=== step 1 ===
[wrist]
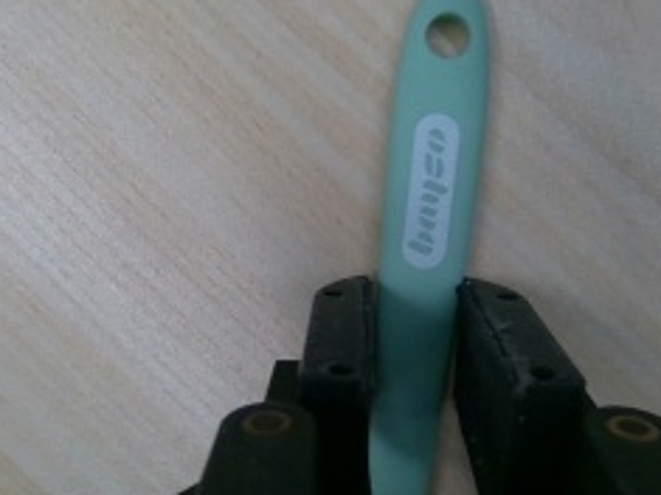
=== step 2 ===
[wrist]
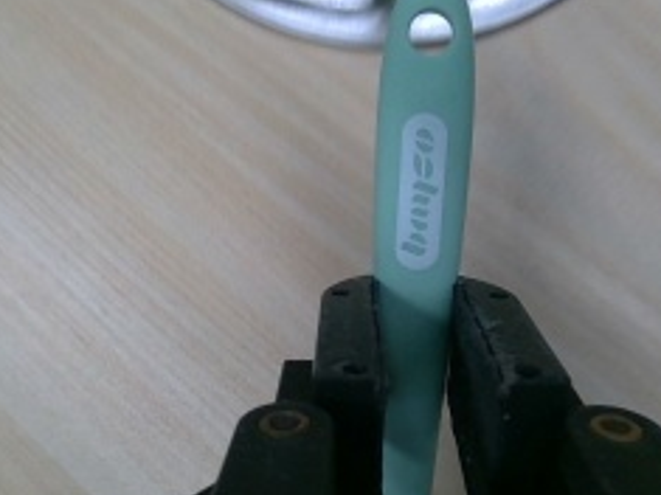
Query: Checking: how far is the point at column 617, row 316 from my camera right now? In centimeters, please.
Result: 13.9 cm.
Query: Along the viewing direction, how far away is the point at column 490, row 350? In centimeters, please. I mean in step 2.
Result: 7.9 cm.
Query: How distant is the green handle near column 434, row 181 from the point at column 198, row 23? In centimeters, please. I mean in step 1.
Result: 4.8 cm.
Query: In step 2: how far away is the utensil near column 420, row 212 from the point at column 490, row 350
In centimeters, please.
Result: 2.3 cm.
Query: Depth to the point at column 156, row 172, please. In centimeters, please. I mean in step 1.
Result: 11.0 cm.
